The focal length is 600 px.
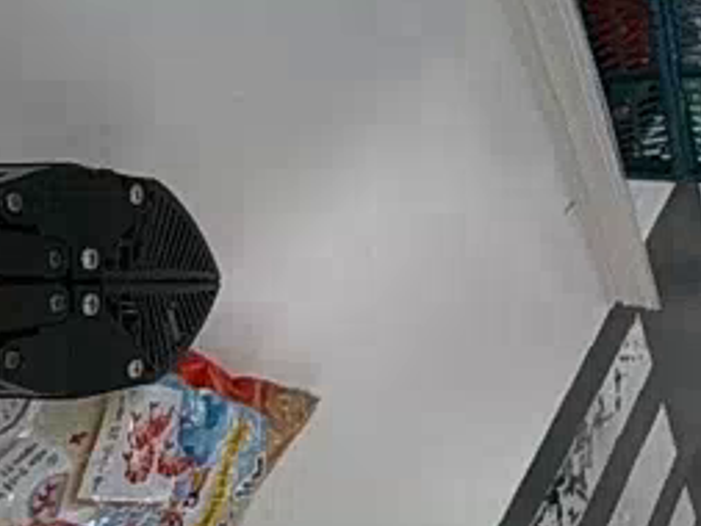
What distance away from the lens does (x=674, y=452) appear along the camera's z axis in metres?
3.245

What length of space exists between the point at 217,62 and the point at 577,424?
236.5cm

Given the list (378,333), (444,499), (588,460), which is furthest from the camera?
(588,460)

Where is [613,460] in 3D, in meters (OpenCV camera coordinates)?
(1.194, 0.900, 2.616)

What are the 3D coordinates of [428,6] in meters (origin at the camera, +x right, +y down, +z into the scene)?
(0.043, -0.140, 0.328)

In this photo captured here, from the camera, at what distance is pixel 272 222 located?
280mm

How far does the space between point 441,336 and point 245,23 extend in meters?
0.215

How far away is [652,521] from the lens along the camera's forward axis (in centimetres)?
314.2

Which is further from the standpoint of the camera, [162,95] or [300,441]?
[300,441]

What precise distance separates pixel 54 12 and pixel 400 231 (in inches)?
7.58

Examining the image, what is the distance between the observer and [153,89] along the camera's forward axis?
23.5cm

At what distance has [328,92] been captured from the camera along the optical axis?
291mm

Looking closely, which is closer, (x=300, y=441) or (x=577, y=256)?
(x=300, y=441)

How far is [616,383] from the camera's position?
98.23 inches

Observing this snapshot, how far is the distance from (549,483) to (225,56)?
2.299 metres

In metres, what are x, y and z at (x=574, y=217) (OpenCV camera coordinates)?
(0.182, -0.037, 0.475)

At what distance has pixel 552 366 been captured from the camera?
0.485m

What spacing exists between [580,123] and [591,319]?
19.1 cm

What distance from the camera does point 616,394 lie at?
251.7cm

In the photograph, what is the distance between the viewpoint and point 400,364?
0.354 metres

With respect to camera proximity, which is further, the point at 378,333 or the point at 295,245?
the point at 378,333

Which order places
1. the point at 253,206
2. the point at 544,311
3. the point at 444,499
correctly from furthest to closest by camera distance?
the point at 544,311, the point at 444,499, the point at 253,206

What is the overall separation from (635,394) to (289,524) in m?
2.764
